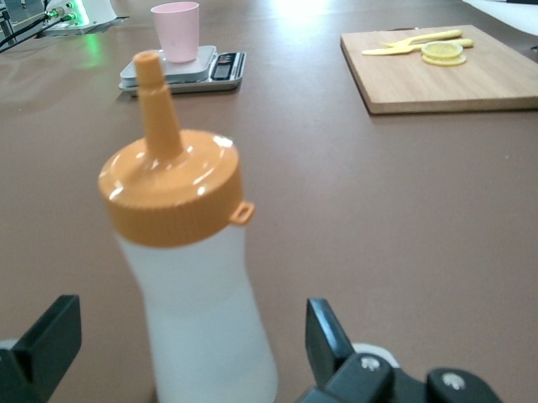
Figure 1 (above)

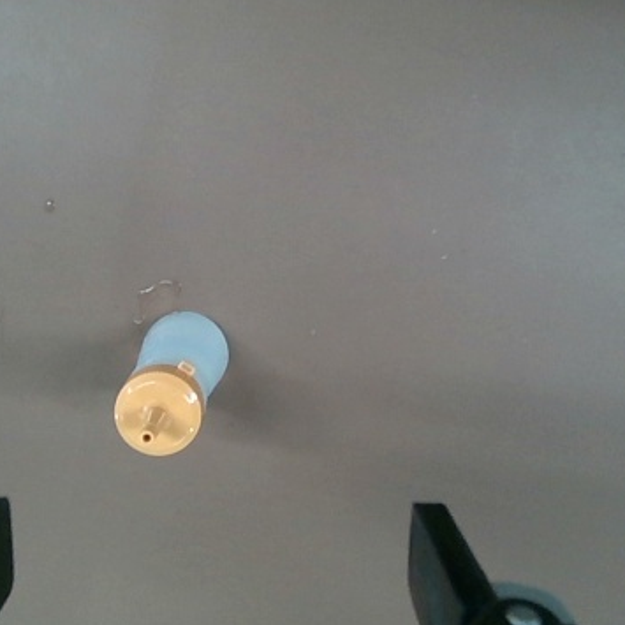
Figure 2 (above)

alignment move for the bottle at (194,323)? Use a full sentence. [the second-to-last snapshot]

The sideways and vertical offset from the gripper's axis to the bottle at (194,323) is 0.1cm left and 0.7cm down.

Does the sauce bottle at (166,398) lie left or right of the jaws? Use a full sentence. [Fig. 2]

The sauce bottle at (166,398) is positioned to the gripper's left.

